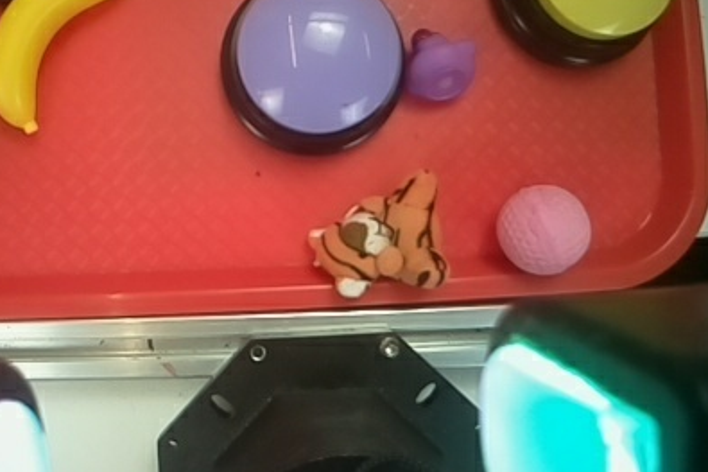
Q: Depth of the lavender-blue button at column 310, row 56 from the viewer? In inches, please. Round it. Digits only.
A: 11
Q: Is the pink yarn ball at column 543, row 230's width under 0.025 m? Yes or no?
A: no
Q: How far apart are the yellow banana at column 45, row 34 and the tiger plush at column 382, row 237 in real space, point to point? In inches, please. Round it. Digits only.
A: 8
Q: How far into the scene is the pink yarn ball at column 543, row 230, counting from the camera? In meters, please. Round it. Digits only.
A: 0.28
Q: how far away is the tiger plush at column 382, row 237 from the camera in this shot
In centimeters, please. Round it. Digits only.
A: 29
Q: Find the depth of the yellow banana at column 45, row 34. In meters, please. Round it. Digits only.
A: 0.30
